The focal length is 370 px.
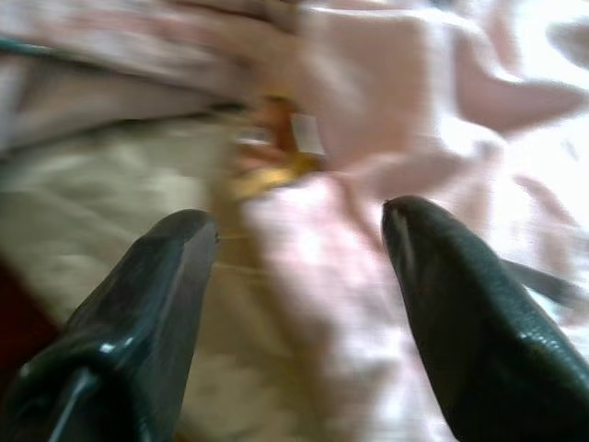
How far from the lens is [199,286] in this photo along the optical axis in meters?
0.09

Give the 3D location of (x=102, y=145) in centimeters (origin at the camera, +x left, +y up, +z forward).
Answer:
(12.0, 4.7, 23.3)

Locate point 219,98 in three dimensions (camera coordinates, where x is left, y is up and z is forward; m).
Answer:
(0.045, 0.076, 0.230)

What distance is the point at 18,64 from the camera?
8.14 inches

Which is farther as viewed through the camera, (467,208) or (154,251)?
(467,208)

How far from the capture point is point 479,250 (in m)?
0.07

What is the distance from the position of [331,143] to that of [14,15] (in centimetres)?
19.4

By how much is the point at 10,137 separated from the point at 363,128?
7.93 inches

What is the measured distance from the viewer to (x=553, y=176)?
0.22 meters

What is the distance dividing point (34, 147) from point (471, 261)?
24.4 cm

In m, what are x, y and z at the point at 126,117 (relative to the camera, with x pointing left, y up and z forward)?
(0.104, 0.063, 0.229)

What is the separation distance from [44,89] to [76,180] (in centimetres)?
5.6

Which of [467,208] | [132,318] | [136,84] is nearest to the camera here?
[132,318]

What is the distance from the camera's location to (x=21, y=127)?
0.693 ft

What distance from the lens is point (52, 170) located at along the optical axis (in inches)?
8.86

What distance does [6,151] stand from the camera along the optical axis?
0.21 metres

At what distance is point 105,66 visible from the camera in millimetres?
218

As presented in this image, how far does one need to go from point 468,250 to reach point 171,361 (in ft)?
0.19

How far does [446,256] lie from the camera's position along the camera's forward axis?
6.8cm

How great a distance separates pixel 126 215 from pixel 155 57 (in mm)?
98

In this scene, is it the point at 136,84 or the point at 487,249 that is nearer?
the point at 487,249

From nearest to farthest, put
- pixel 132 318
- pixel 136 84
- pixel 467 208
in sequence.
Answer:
pixel 132 318 < pixel 467 208 < pixel 136 84

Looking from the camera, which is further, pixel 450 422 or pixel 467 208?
pixel 467 208
